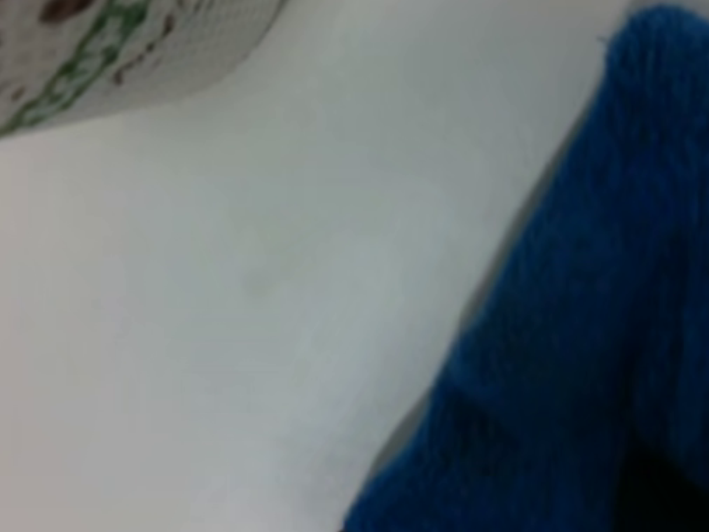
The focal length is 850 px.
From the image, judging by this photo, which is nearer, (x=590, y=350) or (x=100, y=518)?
(x=590, y=350)

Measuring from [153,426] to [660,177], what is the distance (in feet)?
0.316

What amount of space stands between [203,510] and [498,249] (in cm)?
7.2

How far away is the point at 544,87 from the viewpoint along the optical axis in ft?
0.436

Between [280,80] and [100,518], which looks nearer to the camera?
[280,80]

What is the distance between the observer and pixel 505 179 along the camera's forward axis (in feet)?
0.447

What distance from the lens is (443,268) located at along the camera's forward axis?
141 mm

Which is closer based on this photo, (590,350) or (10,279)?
(590,350)

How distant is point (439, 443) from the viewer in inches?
5.25

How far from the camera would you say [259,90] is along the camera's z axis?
0.462ft

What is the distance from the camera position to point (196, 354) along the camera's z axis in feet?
0.497

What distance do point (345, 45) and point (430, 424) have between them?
62 millimetres

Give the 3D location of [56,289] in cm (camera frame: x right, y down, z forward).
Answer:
(-5.3, 0.4, 15.4)

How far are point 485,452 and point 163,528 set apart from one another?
0.212 feet

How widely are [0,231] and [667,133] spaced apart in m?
0.114

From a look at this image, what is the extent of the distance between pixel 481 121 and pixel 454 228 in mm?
18

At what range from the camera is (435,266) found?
14.1cm

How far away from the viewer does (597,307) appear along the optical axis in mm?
129

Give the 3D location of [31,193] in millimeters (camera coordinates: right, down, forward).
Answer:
(-57, -13, 153)

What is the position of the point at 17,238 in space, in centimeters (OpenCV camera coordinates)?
(-6.0, -0.5, 15.4)

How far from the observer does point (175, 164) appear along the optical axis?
14.7 cm
